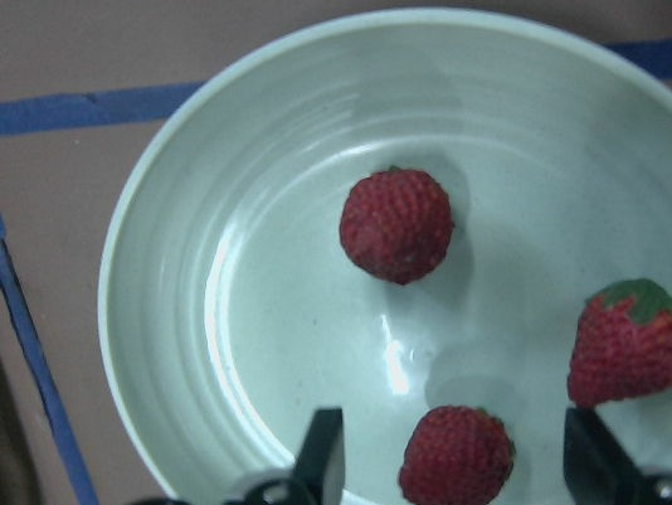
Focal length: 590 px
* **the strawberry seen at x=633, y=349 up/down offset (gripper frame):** 1.1 inches up.
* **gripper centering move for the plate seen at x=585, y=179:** 1.3 inches right, 2.7 inches up.
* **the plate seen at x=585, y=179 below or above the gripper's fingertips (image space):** Above.
